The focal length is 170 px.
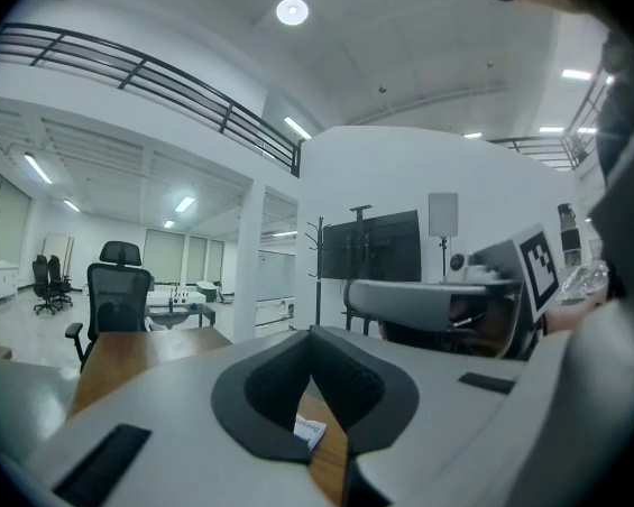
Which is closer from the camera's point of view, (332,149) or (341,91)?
(332,149)

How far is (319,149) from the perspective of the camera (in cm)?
274.0

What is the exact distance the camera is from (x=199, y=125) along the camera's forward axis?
143.1cm

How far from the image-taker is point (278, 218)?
14.226 ft

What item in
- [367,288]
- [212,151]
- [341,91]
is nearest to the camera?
[367,288]

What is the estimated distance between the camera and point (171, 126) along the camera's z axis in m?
1.18

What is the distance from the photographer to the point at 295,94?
2893mm

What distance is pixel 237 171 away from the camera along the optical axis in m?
1.92

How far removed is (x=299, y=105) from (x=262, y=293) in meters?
4.14

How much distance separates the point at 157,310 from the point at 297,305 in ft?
6.26

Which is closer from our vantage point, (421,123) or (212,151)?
(212,151)

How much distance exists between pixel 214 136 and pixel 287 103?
2700 millimetres

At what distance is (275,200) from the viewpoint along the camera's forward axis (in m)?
3.25

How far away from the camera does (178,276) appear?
4.64 meters

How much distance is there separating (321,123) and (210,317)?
186.31 inches

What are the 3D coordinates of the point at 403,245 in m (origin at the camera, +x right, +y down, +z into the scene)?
(0.830, -0.077, 1.538)

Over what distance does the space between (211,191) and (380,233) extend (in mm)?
3006

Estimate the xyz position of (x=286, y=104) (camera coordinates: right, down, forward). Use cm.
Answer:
(-74.9, -388.6, 349.3)

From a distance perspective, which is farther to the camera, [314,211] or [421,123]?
[421,123]

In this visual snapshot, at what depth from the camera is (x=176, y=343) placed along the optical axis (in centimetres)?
54.8

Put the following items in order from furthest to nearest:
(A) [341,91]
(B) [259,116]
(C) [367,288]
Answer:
1. (A) [341,91]
2. (B) [259,116]
3. (C) [367,288]

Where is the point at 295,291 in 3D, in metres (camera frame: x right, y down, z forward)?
(-0.342, 0.613, 2.697)

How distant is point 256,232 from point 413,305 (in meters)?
2.28
